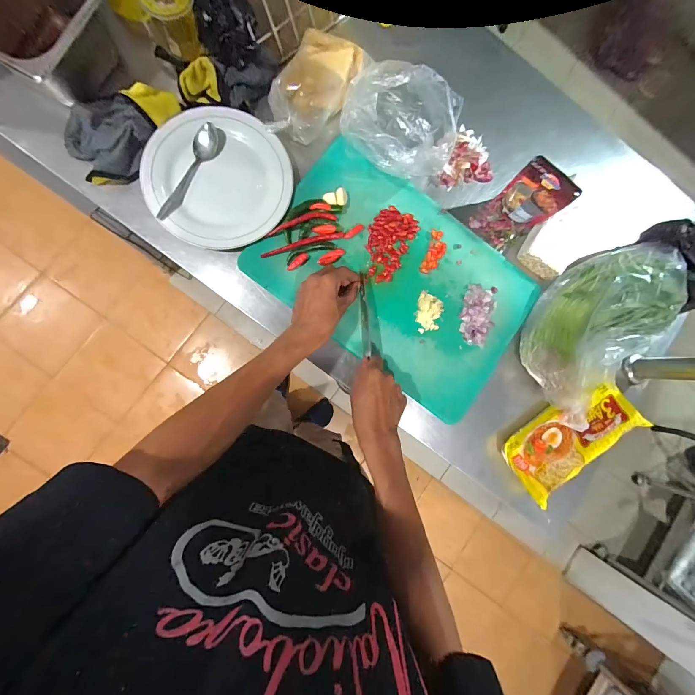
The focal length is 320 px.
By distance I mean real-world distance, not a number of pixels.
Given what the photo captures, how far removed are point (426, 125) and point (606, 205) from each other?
0.46m

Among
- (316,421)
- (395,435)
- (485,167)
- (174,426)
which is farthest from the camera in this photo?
(316,421)

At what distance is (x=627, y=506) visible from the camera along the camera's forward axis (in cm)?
149.9

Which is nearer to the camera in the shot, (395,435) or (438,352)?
(395,435)

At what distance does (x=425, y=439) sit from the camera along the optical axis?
4.029ft

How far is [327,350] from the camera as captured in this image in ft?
1.79

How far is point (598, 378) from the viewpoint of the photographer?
49.3cm

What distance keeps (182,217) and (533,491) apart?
2.332 feet

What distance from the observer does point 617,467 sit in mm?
1558

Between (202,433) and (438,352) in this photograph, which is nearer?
(202,433)

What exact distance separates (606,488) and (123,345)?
2276 millimetres

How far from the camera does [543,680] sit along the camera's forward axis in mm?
1332

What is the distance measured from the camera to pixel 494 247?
1.909ft

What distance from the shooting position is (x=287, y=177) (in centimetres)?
51.9

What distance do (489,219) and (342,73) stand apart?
13.17 inches

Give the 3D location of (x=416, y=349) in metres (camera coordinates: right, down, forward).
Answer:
(0.116, 0.003, 0.541)

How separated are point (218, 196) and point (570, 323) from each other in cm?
60.6

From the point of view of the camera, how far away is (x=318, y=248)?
522mm

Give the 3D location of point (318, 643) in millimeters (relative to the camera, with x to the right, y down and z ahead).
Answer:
(-20, 209, 227)

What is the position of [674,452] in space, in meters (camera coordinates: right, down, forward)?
(1.565, 0.502, 1.538)

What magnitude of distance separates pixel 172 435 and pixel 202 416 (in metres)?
0.03

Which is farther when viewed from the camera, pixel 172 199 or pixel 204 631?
pixel 172 199

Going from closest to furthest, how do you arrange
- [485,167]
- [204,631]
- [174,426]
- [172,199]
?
[204,631], [174,426], [172,199], [485,167]
